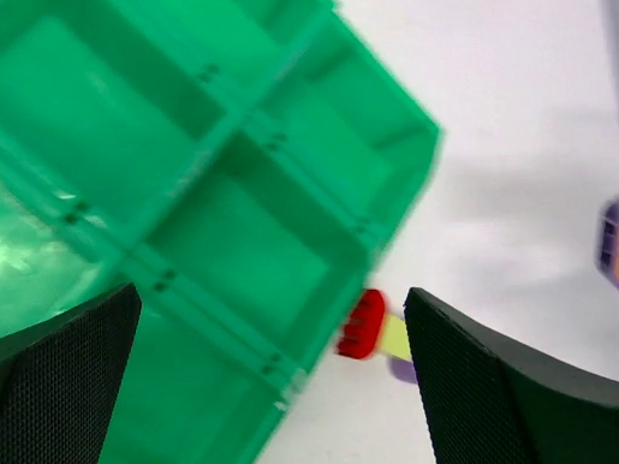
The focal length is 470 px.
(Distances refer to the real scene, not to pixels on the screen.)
How long would a straight line from the point at 442,259 to the point at 320,291 be? A rough figure will do. Close to 0.16 m.
From where this photo was taken, how far away is the point at 246,368? A rough figure will do. Looks like 0.30 m.
Is the point at 560,432 less than 0.1 m away from where the picture was taken? Yes
The point at 611,162 or the point at 177,302, which one's closer? The point at 177,302, by the look of it.
What distance separates the point at 442,259 from the camera? A rough figure will do. 0.49 m, roughly.
Let me know the depth of the point at 482,185. A rough figure will do. The point at 482,185 sits about 0.53 m away.
